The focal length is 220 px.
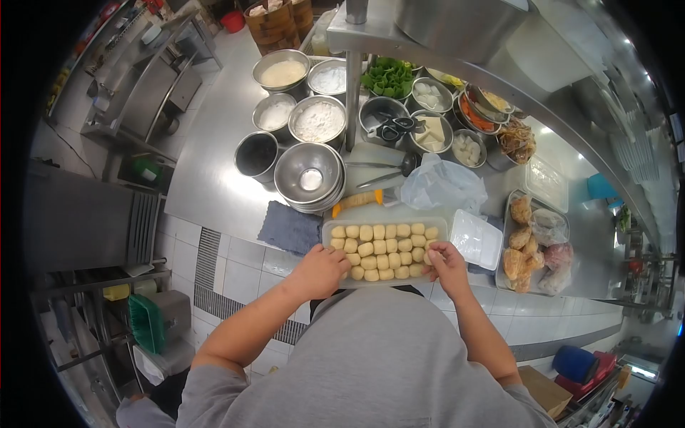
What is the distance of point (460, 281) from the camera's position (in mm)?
428

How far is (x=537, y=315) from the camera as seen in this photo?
1.07m

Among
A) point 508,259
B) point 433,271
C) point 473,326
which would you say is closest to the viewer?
point 473,326

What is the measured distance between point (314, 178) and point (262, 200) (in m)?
0.17

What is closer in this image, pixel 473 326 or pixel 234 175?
pixel 473 326

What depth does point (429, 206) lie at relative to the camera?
1.795 feet

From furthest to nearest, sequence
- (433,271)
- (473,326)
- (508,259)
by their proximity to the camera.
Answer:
(508,259), (433,271), (473,326)

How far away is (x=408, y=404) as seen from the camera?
0.18 metres

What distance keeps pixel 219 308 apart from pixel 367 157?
4.609 feet

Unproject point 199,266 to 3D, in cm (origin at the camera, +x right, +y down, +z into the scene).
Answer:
(-112.3, 28.0, 122.7)

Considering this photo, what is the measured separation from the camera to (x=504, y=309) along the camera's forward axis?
1.23 metres

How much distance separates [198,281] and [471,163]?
1.71 m

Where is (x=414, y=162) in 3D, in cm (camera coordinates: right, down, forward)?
(14.1, -16.5, 53.5)

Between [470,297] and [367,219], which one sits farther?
[367,219]

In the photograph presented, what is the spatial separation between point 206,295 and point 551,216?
6.336 ft

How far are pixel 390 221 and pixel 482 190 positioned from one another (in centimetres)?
28.8

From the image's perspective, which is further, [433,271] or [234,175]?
[234,175]

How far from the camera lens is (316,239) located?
1.869ft

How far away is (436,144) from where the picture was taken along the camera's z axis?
1.711ft

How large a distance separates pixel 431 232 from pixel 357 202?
0.660 feet

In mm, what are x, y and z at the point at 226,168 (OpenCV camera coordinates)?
(-418, -183, 578)

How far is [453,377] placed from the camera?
0.713 ft

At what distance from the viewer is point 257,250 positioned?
4.156ft
